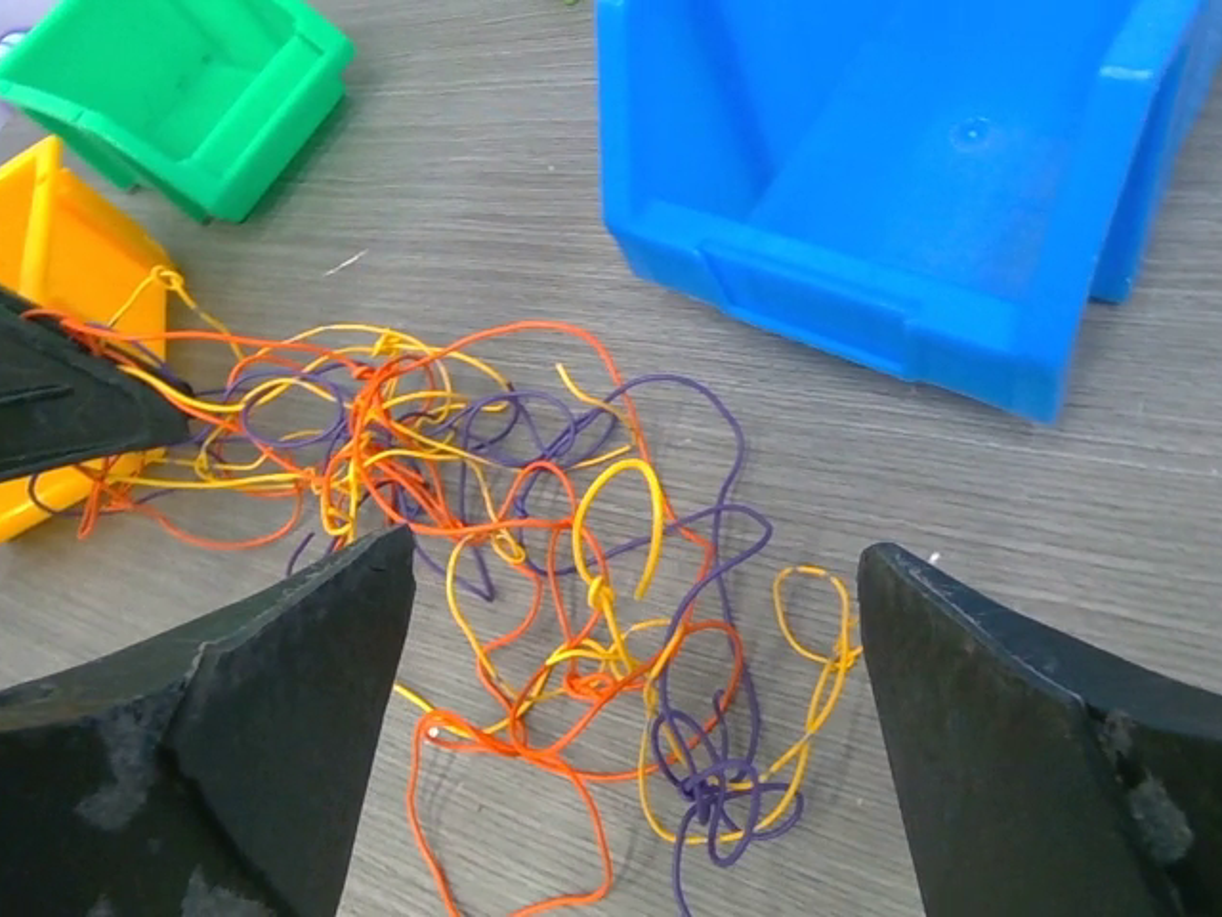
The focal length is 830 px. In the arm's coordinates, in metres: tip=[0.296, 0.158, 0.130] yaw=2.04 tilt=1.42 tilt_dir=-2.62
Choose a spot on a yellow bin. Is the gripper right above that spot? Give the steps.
Yellow bin: at (50, 266)
Going straight down, the gripper lands at: (775, 704)
Offset right in the image ≈ -0.289 m
Offset up in the image ≈ 0.193 m
Image right, in the arm's axes = (cos(yaw), sin(yaw)) = (cos(2.04), sin(2.04)) = (-0.452, 0.892)
Image up, in the arm's axes = (-sin(yaw), cos(yaw)) = (-0.892, -0.452)
Move = offset right · image right + offset up · image up = -0.289 · (-0.452, 0.892) + 0.193 · (-0.892, -0.452) = (-0.042, -0.345) m
Goal = tip + move = (0.296, 0.158) + (-0.042, -0.345) = (0.254, -0.187) m
Distance to move = √((-0.042)² + (-0.345)²) = 0.348 m
Lined up (within 0.02 m)? 0.348 ≥ 0.02, so no
